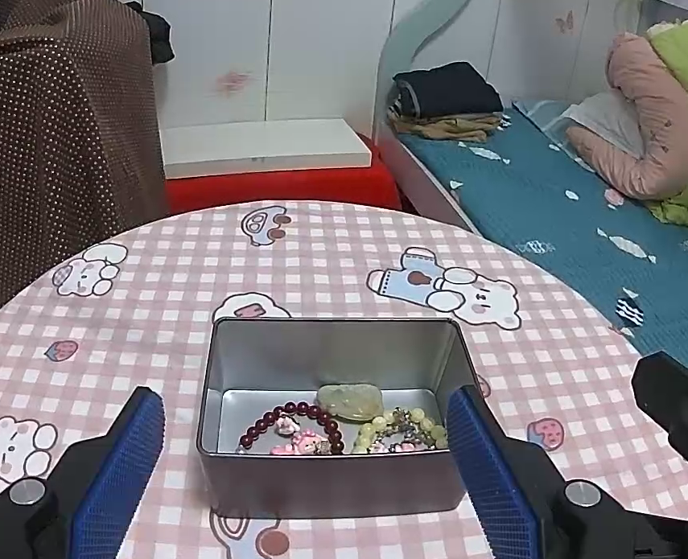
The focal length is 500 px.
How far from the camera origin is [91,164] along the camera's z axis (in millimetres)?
764

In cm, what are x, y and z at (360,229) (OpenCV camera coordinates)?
(1.7, -5.0, 50.0)

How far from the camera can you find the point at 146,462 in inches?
4.08

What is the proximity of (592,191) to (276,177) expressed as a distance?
0.923m

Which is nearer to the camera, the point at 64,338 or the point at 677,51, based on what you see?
the point at 64,338

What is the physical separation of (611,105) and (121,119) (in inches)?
56.02

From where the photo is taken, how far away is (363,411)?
12.16 inches

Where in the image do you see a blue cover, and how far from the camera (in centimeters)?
(669,259), 106.8 centimeters

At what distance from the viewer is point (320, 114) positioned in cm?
164.7

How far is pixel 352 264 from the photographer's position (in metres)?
0.451

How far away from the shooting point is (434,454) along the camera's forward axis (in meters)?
0.222

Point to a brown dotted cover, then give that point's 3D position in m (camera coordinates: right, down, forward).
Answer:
[9, 131], at (-0.568, -0.253, 0.684)

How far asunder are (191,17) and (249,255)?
123.4 cm

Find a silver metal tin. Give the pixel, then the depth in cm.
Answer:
(331, 488), 23.1 cm

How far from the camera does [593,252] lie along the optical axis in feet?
3.447

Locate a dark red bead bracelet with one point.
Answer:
(286,425)

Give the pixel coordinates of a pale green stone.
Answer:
(348, 400)

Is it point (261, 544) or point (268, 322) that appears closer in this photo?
point (261, 544)

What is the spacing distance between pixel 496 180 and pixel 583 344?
0.976 m

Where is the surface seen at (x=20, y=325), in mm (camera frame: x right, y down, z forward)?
(-263, 39, 344)

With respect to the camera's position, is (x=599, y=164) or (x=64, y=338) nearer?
(x=64, y=338)

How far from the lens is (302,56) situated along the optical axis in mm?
1502

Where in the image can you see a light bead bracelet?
[400,431]
